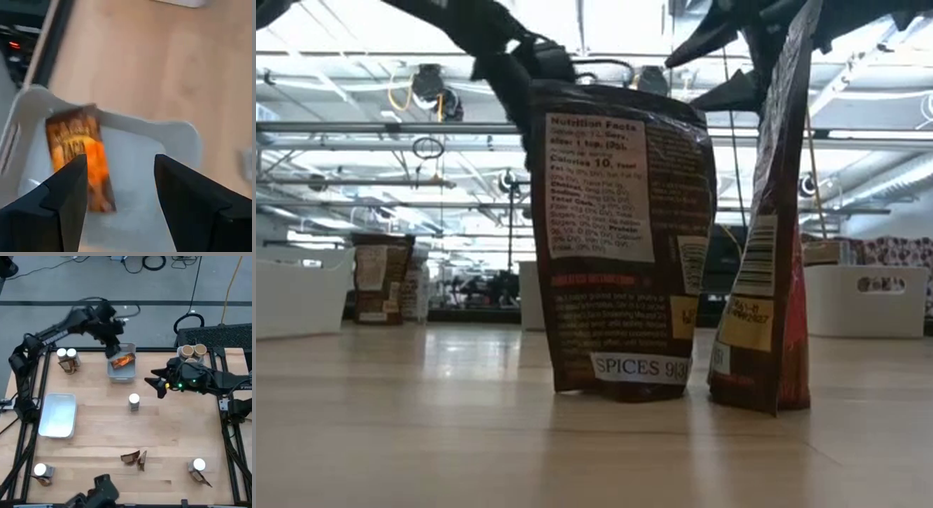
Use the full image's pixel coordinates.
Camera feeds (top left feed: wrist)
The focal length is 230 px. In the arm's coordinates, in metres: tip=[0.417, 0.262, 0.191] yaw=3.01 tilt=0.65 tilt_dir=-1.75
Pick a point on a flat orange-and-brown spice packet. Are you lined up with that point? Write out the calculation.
Flat orange-and-brown spice packet: pixel (95, 155)
Going straight down, the gripper lands at: (106, 184)
Offset right in the image ≈ -0.012 m
Offset up in the image ≈ 0.032 m
Image right, in the arm's axes = (cos(yaw), sin(yaw)) = (cos(3.01), sin(3.01)) = (-0.991, 0.131)
Image up, in the arm's axes = (-sin(yaw), cos(yaw)) = (-0.131, -0.991)
Move = offset right * image right + offset up * image up = -0.012 * (-0.991, 0.131) + 0.032 * (-0.131, -0.991) = (0.008, -0.033) m
Target = tip + move = (0.417, 0.262) + (0.008, -0.033) = (0.425, 0.229) m
Length of the move = sqrt(0.008^2 + (-0.033)^2) = 0.034 m
Lined up (within 0.02 m)? 0.034 >= 0.02, so no
